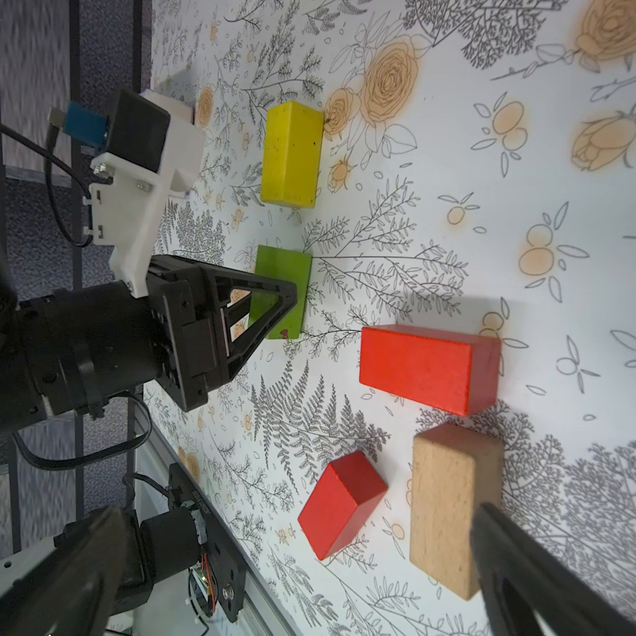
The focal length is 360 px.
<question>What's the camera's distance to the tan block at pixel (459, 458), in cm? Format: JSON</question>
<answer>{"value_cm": 15.1}</answer>
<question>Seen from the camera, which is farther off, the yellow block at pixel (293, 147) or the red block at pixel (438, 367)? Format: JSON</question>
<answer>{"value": "yellow block"}</answer>
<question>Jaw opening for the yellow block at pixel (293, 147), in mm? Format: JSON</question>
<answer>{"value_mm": 39}</answer>
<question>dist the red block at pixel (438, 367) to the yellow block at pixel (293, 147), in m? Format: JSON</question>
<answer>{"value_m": 0.165}</answer>
